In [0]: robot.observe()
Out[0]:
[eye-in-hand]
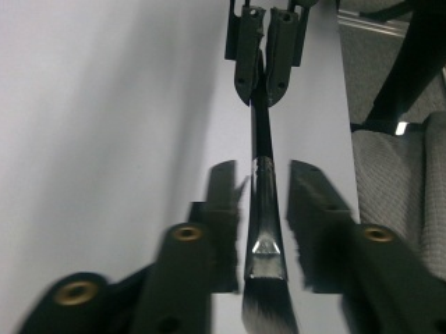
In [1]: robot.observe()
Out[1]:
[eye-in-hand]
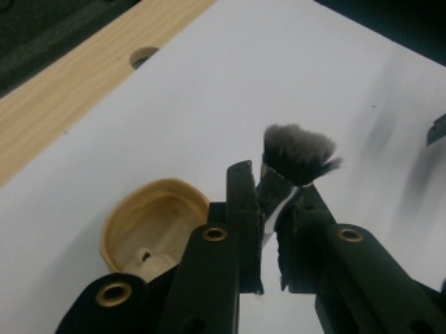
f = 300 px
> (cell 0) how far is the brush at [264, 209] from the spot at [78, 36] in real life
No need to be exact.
0.23 meters.
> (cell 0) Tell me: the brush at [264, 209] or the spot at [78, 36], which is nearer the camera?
The brush at [264, 209].
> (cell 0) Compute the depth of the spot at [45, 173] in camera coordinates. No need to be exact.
0.19 meters.
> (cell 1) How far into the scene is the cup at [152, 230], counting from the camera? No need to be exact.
0.26 meters.
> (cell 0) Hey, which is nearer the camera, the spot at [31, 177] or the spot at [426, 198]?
The spot at [31, 177].
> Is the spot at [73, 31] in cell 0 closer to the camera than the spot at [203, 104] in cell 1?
Yes.
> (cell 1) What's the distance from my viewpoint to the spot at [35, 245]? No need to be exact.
0.26 meters.
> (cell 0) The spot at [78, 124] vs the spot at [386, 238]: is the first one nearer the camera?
No.
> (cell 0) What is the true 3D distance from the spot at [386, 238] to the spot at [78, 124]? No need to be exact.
0.20 meters.
